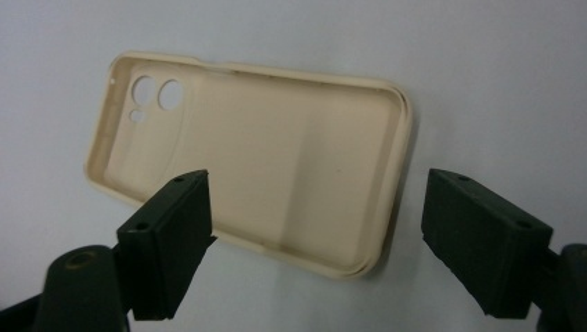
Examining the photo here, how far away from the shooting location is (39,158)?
0.213m

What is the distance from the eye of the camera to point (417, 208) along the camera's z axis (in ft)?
0.401

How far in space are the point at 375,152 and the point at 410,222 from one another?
32mm

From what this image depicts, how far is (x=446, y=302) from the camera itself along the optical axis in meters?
0.115

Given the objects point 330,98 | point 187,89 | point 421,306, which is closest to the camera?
point 421,306

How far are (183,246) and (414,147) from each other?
97 millimetres

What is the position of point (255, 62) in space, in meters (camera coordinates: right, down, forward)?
(-0.020, -0.054, 0.155)

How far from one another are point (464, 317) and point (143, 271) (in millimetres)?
114

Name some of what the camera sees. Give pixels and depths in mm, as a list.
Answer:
- case (255, 166): 150 mm

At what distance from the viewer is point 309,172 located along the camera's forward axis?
140 millimetres

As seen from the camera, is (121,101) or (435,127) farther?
(121,101)

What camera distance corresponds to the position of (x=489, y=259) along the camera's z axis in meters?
0.069

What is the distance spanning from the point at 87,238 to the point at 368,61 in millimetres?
195

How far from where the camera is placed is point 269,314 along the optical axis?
14.0cm

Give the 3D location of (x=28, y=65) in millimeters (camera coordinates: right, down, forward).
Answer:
(-202, -77, 228)

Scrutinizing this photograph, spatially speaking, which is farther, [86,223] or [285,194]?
[86,223]

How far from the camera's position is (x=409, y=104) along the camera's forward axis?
0.126 m

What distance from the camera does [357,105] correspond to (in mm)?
135
